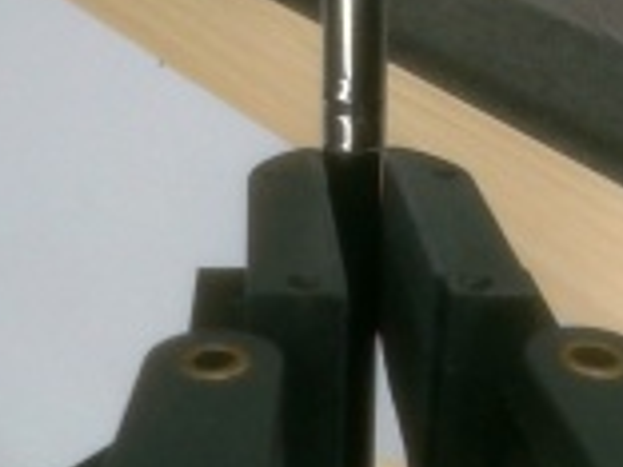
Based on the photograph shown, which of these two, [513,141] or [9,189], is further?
[513,141]

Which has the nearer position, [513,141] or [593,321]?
[593,321]

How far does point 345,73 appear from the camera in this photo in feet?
0.30

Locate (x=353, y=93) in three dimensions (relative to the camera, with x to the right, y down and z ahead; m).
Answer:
(0.004, -0.015, 0.090)

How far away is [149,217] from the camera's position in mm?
343

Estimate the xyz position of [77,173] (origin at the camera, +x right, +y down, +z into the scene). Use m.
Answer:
(-0.097, -0.025, 0.357)

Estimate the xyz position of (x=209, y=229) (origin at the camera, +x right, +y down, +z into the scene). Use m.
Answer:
(-0.040, -0.002, 0.340)

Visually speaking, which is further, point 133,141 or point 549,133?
point 549,133

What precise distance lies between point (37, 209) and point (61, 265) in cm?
3.2

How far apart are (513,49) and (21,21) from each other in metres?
1.31

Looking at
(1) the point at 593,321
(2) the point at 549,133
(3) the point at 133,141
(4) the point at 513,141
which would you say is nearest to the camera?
(1) the point at 593,321

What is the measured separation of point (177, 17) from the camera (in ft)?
1.53

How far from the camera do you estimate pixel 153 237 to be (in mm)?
335

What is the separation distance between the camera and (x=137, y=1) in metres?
0.47

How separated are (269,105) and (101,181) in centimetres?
10.0

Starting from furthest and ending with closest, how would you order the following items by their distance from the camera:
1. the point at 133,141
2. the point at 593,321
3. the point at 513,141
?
1. the point at 513,141
2. the point at 133,141
3. the point at 593,321

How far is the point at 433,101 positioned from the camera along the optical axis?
429 mm

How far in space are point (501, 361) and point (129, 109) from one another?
332 mm

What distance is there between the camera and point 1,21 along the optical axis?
1.396ft

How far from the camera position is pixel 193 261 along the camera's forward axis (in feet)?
1.07

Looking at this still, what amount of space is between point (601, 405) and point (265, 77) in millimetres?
381

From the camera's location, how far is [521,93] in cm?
162.8
